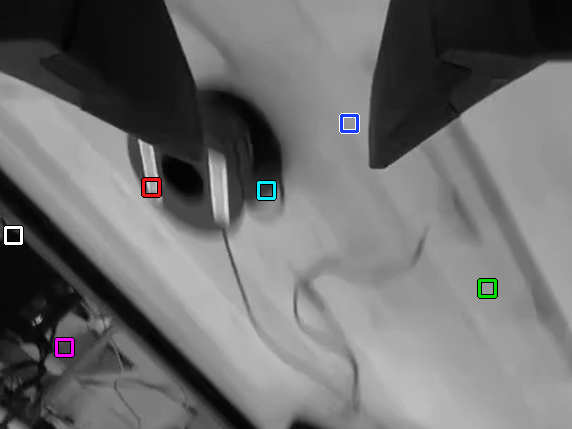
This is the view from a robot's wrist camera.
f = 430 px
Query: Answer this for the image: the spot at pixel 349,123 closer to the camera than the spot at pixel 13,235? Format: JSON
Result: {"result": true}
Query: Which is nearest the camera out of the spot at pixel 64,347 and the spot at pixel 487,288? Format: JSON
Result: {"result": "spot at pixel 487,288"}
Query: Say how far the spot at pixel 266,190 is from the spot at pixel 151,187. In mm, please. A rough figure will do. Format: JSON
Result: {"result_mm": 58}
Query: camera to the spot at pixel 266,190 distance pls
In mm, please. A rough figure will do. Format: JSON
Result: {"result_mm": 235}
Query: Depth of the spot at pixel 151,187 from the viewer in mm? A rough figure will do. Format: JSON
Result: {"result_mm": 216}
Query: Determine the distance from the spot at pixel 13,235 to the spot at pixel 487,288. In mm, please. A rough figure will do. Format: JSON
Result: {"result_mm": 2493}
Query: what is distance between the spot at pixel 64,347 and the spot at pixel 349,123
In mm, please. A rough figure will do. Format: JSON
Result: {"result_mm": 3097}
